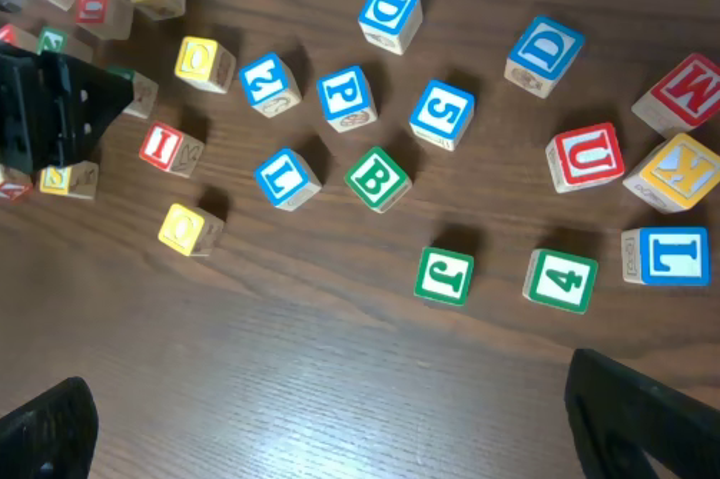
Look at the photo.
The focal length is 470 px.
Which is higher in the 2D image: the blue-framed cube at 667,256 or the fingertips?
the blue-framed cube at 667,256
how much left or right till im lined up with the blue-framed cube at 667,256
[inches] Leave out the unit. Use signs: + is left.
-7
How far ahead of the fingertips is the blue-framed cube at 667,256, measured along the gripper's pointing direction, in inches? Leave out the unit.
6
